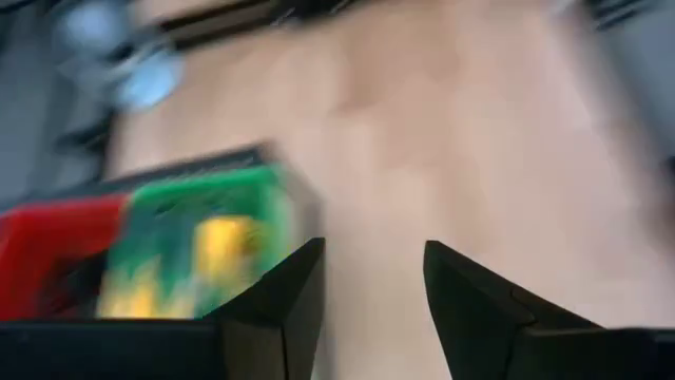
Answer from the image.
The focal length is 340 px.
Query: The red basket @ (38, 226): still ahead of the fingertips after they advance 400 mm in the direction they face?
Result: No
Query: If I wanted my jaws lined up with the red basket, how far would I slide sideways?
Result: 281 mm left
